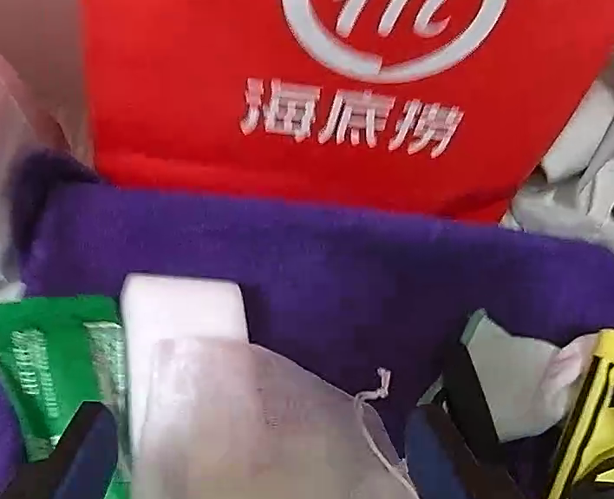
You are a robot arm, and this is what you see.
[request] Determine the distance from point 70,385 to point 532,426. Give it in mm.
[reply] 200 millimeters
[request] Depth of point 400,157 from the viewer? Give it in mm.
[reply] 241 millimeters
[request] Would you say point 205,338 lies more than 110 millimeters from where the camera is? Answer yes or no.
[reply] yes
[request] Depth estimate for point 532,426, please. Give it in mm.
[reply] 223 millimeters
